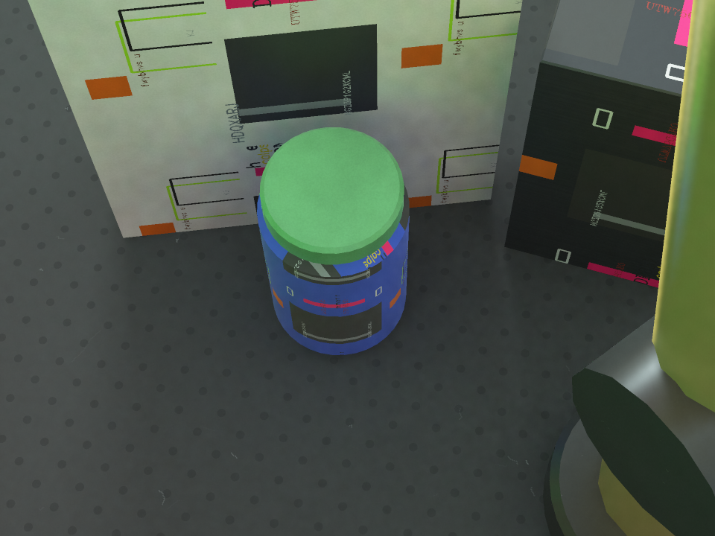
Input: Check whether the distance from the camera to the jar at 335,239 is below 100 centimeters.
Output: Yes.
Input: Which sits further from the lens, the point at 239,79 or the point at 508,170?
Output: The point at 508,170.
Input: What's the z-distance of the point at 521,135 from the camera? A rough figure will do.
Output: 72 centimeters.
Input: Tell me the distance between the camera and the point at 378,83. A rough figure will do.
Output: 59 centimeters.
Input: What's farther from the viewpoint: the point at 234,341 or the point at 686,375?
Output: The point at 234,341.
